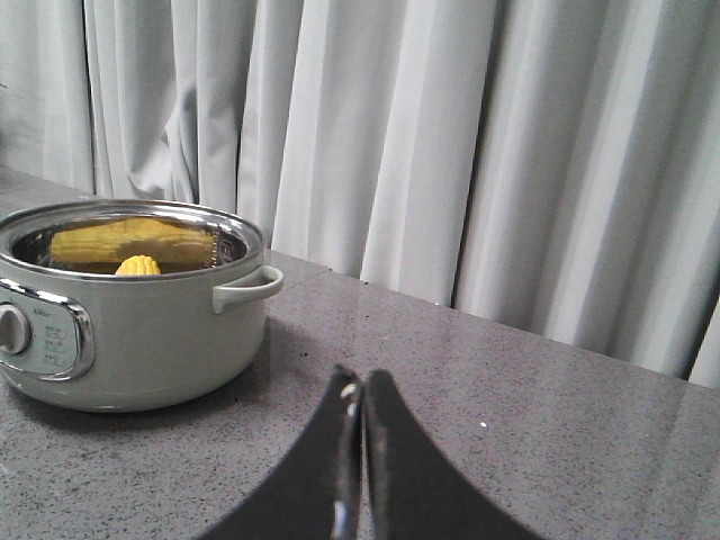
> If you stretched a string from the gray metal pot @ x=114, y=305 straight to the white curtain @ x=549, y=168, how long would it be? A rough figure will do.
22 in
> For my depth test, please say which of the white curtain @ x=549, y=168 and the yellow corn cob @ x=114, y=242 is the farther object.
the white curtain
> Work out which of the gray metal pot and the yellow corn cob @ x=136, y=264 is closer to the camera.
the gray metal pot
